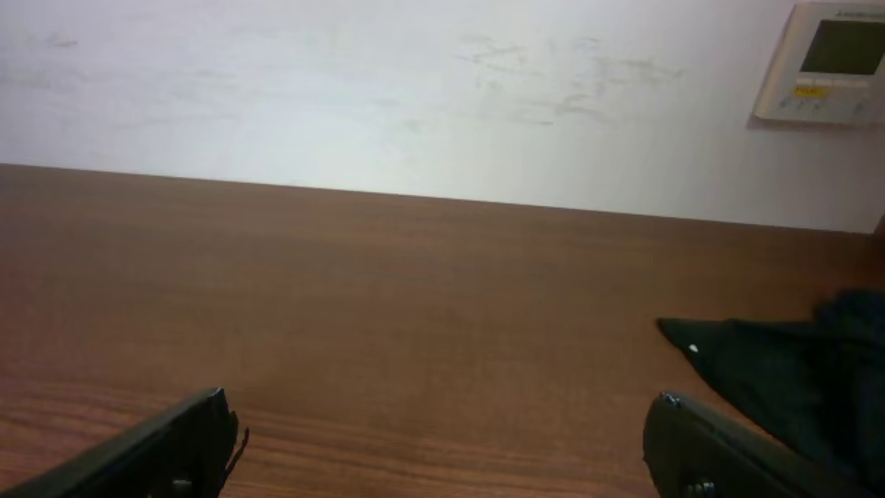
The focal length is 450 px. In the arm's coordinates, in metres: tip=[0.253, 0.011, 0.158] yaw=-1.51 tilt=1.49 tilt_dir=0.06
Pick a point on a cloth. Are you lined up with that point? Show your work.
Cloth: pixel (797, 371)
Spot straight below the gripper: below the picture
Offset right in the picture ≈ 0.281 m
Offset up in the picture ≈ 0.189 m
Picture right, in the arm's axes = (cos(yaw), sin(yaw)) = (cos(-1.51), sin(-1.51)) = (0.061, -0.998)
Picture up, in the arm's axes = (-sin(yaw), cos(yaw)) = (0.998, 0.061)
Move = offset right × picture right + offset up × picture up = 0.281 × (0.061, -0.998) + 0.189 × (0.998, 0.061) = (0.206, -0.269) m
Goal = tip + move = (0.253, 0.011) + (0.206, -0.269) = (0.459, -0.258) m
Length of the move = √(0.206² + (-0.269)²) = 0.339 m
Lined up (within 0.02 m)? 0.339 ≥ 0.02, so no
